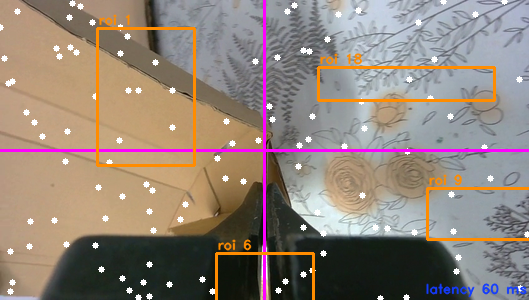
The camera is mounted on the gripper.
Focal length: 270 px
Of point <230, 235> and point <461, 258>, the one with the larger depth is point <461, 258>.
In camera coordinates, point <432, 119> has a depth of 14.3 cm.
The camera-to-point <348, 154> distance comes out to 18.3 cm.
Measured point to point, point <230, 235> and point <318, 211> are 14.6 cm apart.
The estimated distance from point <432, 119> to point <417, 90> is 1.8 cm.
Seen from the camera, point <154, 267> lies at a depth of 3.1 cm.
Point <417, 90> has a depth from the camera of 14.6 cm.
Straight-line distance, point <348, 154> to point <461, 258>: 8.4 cm.
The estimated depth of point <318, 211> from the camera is 21.1 cm.
